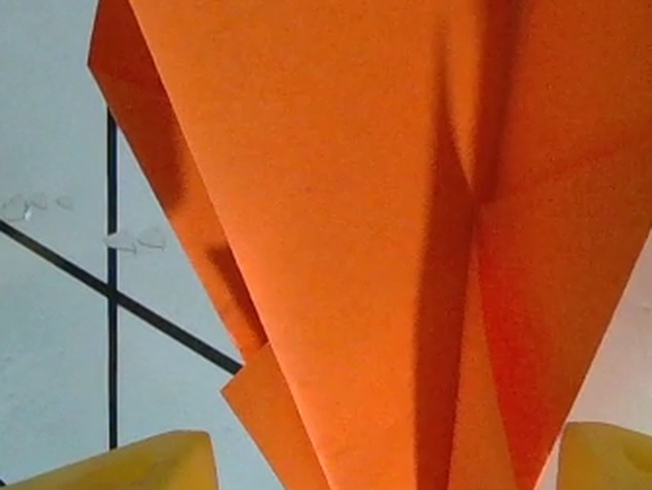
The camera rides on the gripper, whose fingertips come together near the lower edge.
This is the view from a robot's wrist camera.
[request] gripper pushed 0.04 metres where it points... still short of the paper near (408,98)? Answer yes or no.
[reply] no
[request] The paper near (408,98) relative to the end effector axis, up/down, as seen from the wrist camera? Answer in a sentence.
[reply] In the wrist view, the vertical jog that puts the tool tip in line with the paper near (408,98) is 0.037 metres up.
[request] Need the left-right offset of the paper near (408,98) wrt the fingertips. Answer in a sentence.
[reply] Seen from the wrist camera, the paper near (408,98) is offset from the fingertips by 0.003 metres to the right.
